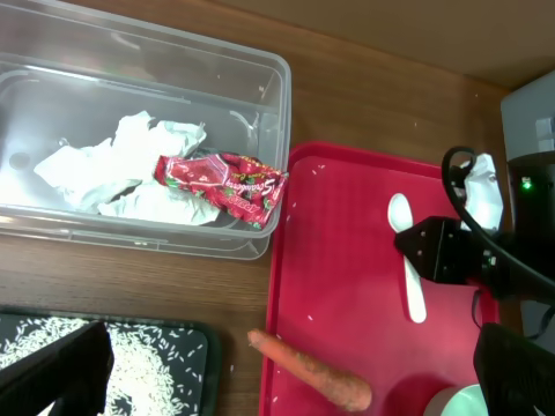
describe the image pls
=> A wrist or gripper camera looks down at a wooden table with a clear bin of crumpled tissues and a red wrapper, a dark tray of white rice-like grains, a carrot, and a red tray with a white spoon, next to a black robot gripper holding something white.
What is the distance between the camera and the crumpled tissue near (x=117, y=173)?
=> 374 mm
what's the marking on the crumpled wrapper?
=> It's printed with small green and light-coloured designs on a red background.
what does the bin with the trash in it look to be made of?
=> clear plastic
